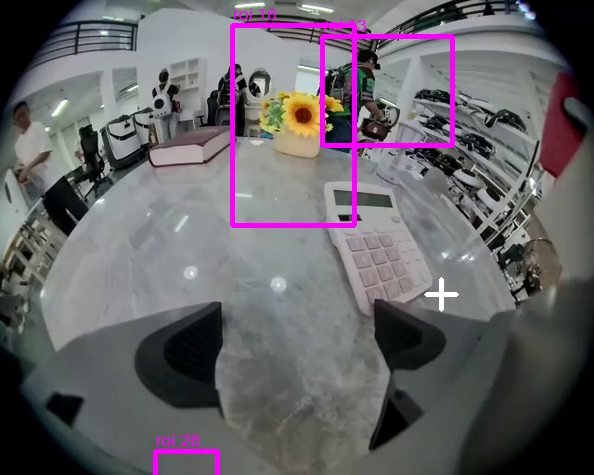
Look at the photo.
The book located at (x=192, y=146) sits 20.4 centimeters from the camera.
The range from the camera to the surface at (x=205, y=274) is 10.7 centimeters.
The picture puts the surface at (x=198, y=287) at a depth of 9.8 centimeters.
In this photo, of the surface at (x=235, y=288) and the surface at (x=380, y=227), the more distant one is the surface at (x=380, y=227).
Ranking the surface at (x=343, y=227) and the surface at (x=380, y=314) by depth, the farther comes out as the surface at (x=343, y=227).
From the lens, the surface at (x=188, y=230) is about 13.1 centimeters away.
